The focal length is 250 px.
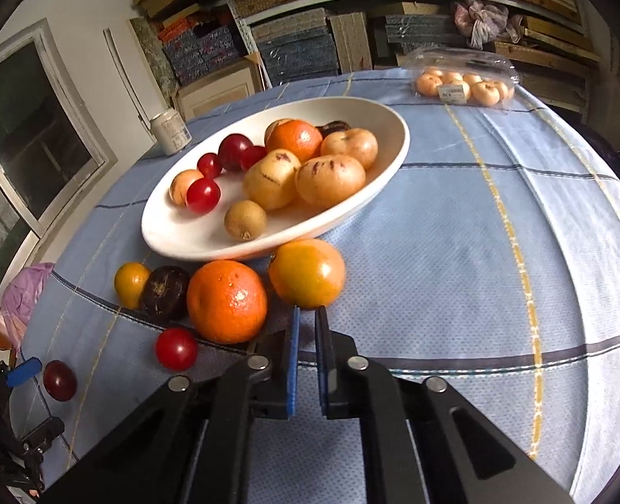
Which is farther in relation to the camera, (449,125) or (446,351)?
(449,125)

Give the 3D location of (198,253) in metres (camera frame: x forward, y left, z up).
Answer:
(0.136, 0.064, -0.001)

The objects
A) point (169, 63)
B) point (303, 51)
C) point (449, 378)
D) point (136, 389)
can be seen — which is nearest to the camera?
point (449, 378)

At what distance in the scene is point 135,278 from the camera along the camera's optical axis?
0.157m

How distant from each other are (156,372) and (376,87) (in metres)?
0.476

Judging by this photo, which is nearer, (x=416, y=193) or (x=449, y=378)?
(x=449, y=378)

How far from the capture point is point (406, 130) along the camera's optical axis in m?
0.166

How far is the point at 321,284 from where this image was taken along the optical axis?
0.117m

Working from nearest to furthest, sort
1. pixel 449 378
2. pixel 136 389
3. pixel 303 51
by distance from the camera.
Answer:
pixel 449 378
pixel 136 389
pixel 303 51

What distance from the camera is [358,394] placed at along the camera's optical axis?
0.229ft

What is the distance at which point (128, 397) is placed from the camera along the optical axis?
0.406 feet

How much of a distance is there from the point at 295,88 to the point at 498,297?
1.732 feet

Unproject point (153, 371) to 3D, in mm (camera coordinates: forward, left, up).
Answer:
(135, 108, -82)

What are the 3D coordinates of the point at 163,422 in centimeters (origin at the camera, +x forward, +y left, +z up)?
(4.8, 3.9, -4.6)

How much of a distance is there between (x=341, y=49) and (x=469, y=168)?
1.203m

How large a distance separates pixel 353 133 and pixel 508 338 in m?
0.173

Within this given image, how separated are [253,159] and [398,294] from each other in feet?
0.556

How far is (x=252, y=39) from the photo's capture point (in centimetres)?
95.4

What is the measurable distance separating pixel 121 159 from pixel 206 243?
140.8 cm

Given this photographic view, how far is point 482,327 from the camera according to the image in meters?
0.103

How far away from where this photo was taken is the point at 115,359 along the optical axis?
0.485 ft

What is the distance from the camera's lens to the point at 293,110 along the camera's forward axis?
0.288 metres

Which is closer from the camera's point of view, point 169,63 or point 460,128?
point 460,128
